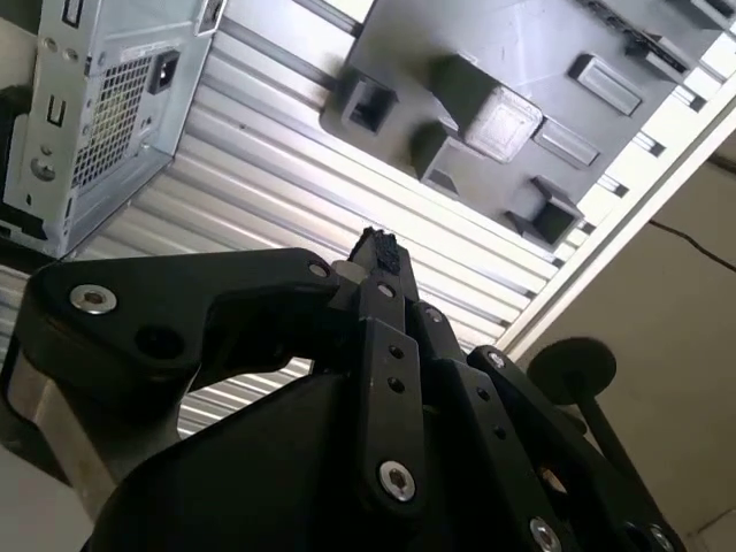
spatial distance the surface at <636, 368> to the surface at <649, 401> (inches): 8.6
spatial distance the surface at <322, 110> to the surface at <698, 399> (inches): 79.0
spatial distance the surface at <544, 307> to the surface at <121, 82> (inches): 15.5
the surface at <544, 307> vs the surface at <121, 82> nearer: surface at <121, 82>
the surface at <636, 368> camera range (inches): 63.7
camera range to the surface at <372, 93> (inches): 12.3
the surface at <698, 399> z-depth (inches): 68.2
